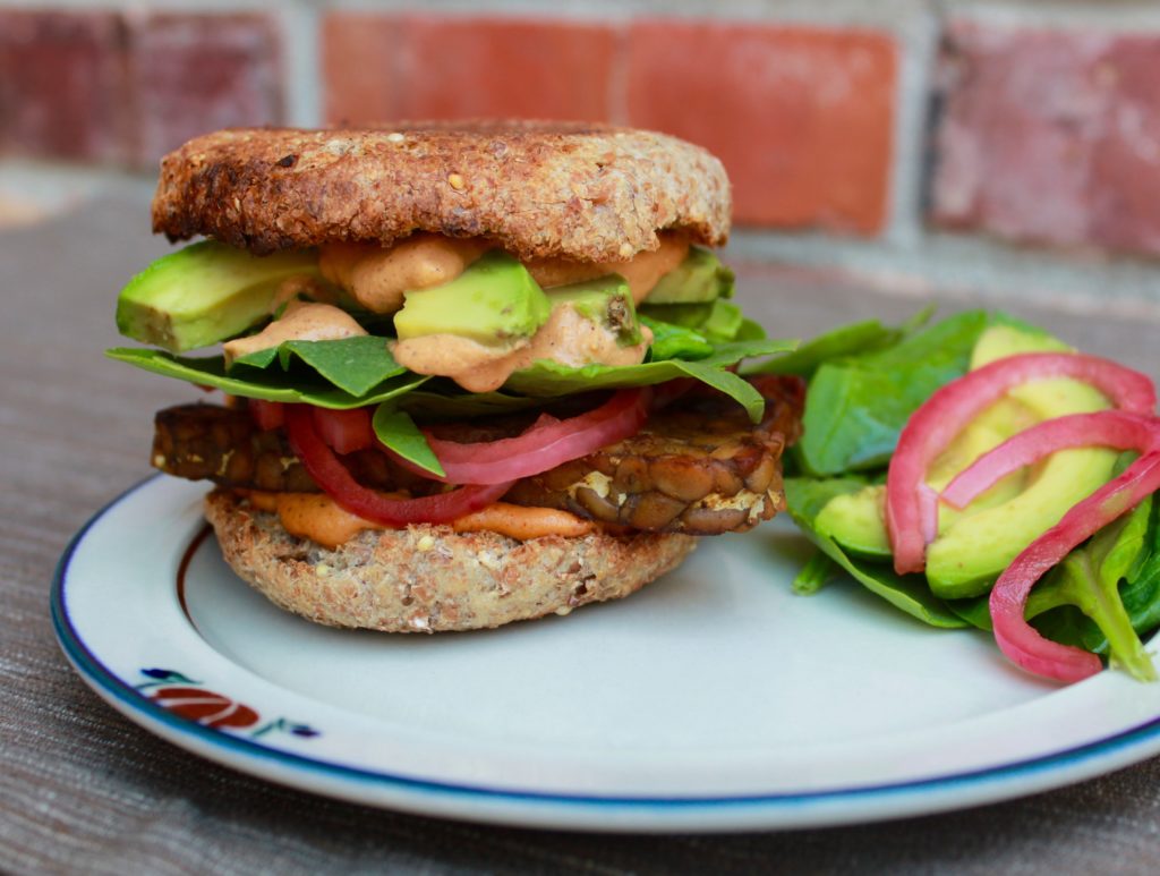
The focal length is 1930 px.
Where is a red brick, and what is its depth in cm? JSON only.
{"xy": [466, 68], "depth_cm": 61.1}
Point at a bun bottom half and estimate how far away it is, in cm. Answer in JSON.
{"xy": [435, 570], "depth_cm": 32.0}
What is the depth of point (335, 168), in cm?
31.2
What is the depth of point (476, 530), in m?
0.324
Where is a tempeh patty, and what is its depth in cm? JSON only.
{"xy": [598, 485], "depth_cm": 32.6}
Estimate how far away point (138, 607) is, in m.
0.320
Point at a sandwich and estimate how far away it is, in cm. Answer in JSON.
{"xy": [455, 363], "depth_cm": 30.8}
